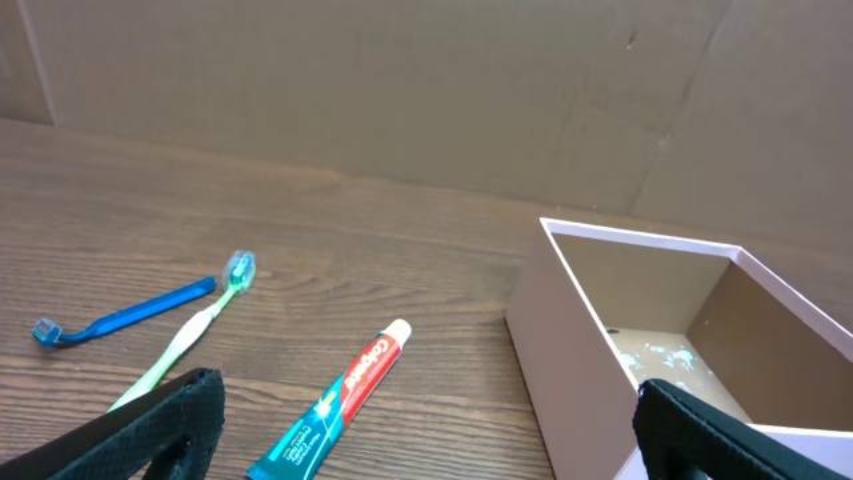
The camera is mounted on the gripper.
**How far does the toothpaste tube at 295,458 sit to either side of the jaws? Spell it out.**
left seven centimetres

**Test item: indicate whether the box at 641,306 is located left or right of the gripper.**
right

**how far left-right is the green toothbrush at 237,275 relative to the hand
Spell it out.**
left fifteen centimetres

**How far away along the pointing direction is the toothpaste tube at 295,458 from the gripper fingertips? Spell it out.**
nine centimetres

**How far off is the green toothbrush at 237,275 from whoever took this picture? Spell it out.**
thirty-five centimetres

